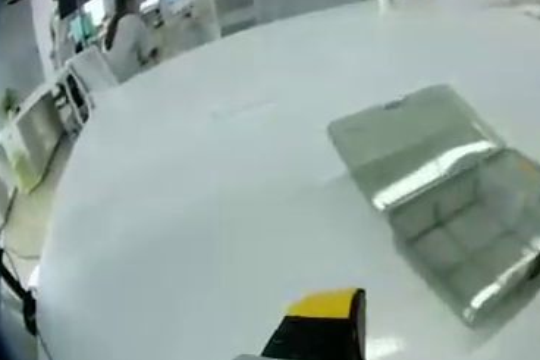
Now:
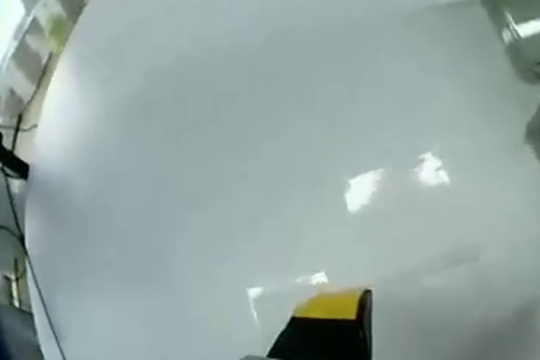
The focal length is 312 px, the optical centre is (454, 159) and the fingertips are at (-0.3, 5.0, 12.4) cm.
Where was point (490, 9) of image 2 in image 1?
[355, 179]
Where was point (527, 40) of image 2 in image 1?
[379, 192]
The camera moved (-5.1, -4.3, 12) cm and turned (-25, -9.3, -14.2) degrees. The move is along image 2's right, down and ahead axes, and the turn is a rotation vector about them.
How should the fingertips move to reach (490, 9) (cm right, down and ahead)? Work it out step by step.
Match in image 1: (355, 179)
Lens distortion: too large to triangulate
Depth by eye ~ 15.0 cm
Right of the camera ~ 1.9 cm
Down from the camera ~ -7.8 cm
Offset = (right, down, depth) - fingertips = (1.9, -7.8, 15.0) - (-0.3, 5.0, 12.4) = (2.2, -12.8, 2.6) cm
Is that point where the fingertips would close? no
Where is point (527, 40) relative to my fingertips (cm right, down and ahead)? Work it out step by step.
Match in image 1: (379, 192)
Lens distortion: too large to triangulate
Depth by eye ~ 15.1 cm
Right of the camera ~ 3.8 cm
Down from the camera ~ -6.2 cm
Offset = (right, down, depth) - fingertips = (3.8, -6.2, 15.1) - (-0.3, 5.0, 12.4) = (4.1, -11.2, 2.7) cm
Is that point where the fingertips would close? no
